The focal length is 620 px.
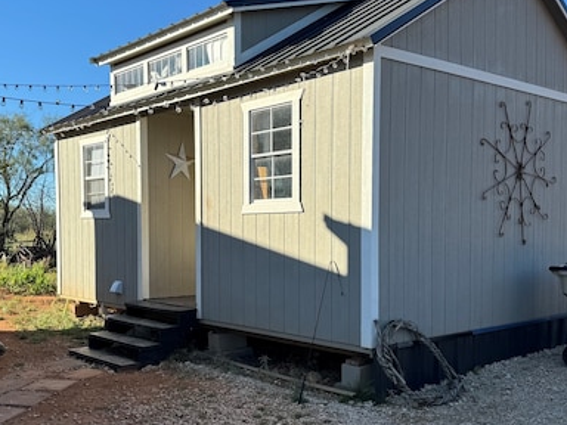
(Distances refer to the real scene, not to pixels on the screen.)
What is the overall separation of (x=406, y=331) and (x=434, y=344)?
47 cm

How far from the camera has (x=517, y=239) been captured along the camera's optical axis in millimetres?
7298

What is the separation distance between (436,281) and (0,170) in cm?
1693

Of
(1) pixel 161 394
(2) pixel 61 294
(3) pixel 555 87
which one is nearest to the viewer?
(1) pixel 161 394

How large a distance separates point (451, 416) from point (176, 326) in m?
3.30

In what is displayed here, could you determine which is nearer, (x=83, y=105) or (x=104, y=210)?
(x=104, y=210)

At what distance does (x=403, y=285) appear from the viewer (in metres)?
5.87

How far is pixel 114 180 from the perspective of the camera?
28.4 feet

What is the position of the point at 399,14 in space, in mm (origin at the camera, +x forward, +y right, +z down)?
(5795, 1035, -1778)

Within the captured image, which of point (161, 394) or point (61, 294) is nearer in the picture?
point (161, 394)

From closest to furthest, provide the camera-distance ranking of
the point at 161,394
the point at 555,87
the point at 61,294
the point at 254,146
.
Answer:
the point at 161,394 < the point at 254,146 < the point at 555,87 < the point at 61,294

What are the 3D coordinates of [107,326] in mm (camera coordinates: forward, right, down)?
(7665, -2255, 1461)

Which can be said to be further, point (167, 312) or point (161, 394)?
point (167, 312)

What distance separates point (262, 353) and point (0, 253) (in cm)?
1501

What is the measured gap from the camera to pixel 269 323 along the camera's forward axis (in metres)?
6.48

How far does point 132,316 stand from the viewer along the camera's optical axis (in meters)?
7.79

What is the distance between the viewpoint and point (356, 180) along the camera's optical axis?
570 centimetres

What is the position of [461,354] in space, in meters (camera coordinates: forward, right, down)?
(6.46, 1.85, 1.49)

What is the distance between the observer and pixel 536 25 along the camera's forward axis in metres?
7.64

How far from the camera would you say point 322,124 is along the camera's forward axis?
19.8 feet

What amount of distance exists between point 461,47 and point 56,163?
637cm

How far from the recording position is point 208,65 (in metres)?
7.93

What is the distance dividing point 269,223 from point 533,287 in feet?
11.1
